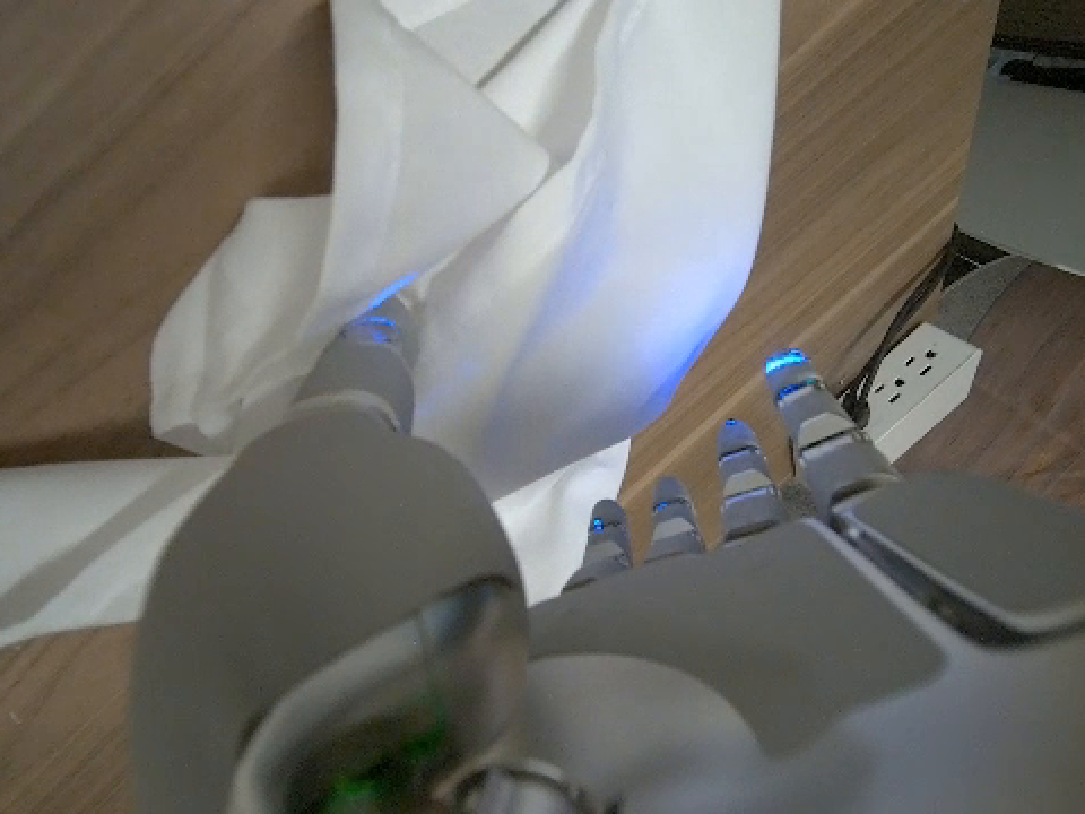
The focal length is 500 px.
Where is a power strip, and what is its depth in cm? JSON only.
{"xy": [914, 371], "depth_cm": 38.6}
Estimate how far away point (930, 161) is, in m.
0.293
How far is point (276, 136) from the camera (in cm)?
14.2
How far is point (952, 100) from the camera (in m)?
0.272
